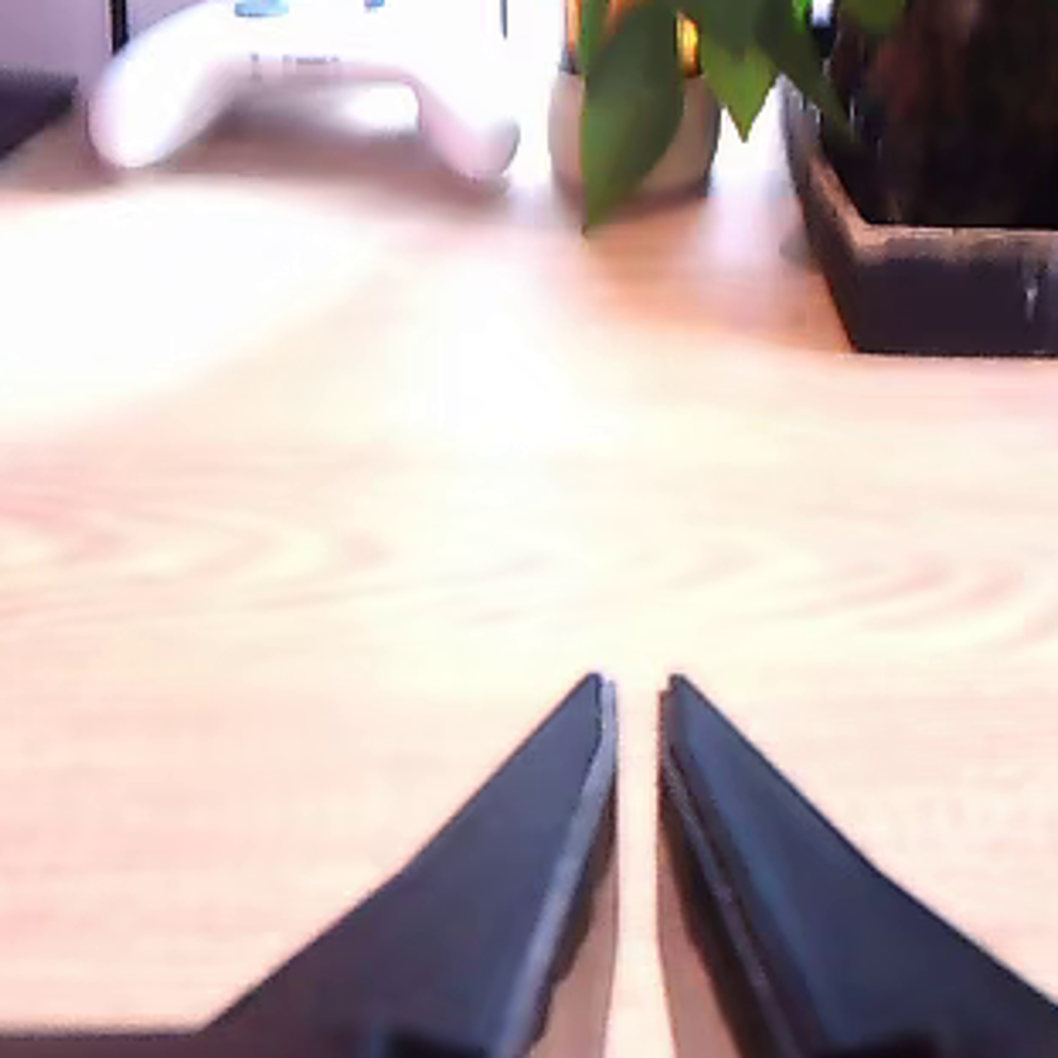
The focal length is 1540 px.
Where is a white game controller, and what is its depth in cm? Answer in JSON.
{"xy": [175, 79], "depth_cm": 56.5}
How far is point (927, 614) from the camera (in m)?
0.352
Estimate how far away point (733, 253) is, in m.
0.516
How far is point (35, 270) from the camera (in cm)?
49.5
